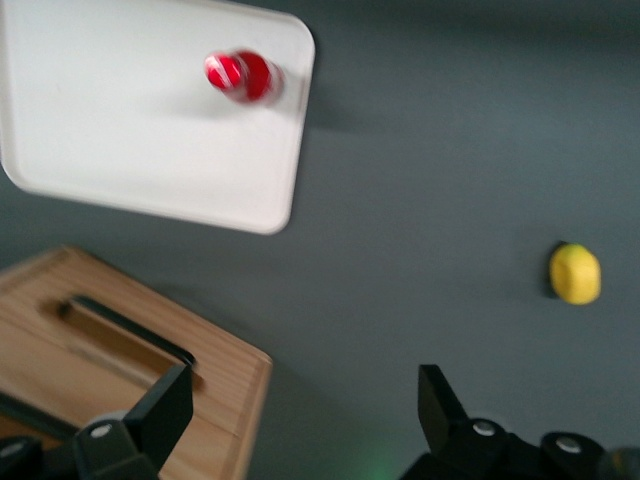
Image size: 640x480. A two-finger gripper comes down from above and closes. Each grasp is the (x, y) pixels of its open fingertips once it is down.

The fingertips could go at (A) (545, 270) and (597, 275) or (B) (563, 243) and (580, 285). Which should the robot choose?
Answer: A

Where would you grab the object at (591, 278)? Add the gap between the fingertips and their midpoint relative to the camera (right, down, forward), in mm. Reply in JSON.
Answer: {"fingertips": [[542, 278], [601, 262]], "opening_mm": 80, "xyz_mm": [337, 41, 522]}

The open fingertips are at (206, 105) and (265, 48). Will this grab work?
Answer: Yes

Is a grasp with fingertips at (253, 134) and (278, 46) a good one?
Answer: No

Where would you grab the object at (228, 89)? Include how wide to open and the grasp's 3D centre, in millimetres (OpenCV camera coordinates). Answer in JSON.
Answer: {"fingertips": [[231, 112], [248, 46]], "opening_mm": 56, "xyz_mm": [-72, -137, 328]}

